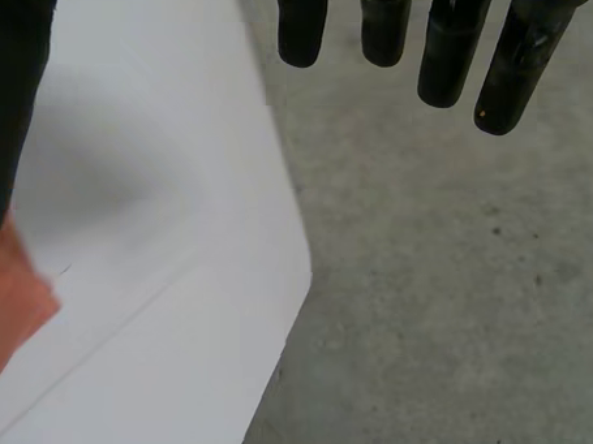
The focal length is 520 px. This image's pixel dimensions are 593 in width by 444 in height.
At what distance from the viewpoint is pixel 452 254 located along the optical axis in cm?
58.3

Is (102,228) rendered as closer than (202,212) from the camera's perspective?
Yes

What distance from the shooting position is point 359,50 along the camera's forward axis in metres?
0.539

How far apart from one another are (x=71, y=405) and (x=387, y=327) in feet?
1.559

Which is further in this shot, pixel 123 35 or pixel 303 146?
pixel 303 146

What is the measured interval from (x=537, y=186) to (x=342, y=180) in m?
0.205

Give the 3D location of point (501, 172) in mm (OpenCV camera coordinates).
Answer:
(214, -51, 546)

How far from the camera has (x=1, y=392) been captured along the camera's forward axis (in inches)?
6.82

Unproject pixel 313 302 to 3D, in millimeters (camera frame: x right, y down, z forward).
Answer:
(21, 101, 639)

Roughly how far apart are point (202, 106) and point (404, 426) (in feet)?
1.636

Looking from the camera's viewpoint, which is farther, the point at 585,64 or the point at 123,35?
the point at 585,64

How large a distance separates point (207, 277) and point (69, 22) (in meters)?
0.169

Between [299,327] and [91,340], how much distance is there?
450 mm

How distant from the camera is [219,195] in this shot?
0.385 metres

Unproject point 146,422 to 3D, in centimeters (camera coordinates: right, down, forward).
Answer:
(-7.4, 9.9, 24.6)

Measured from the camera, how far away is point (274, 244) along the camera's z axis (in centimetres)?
48.7

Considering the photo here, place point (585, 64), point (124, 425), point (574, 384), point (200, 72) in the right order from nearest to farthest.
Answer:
point (124, 425), point (200, 72), point (585, 64), point (574, 384)

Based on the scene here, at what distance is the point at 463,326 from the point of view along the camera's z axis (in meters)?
0.607

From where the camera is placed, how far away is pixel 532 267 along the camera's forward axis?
568mm

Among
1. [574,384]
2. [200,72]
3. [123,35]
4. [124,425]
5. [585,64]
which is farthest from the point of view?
[574,384]

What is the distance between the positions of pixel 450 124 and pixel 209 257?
0.318 metres

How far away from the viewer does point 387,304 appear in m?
0.619

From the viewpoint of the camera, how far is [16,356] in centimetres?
18.2
